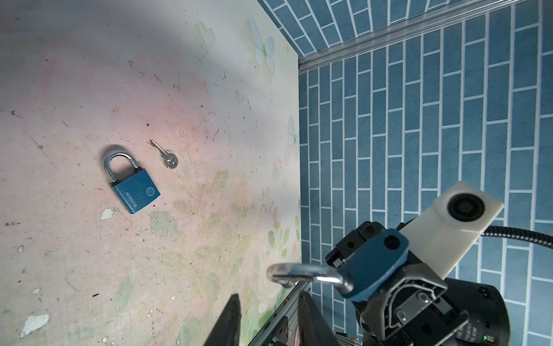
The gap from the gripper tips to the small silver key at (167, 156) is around 23.0cm.
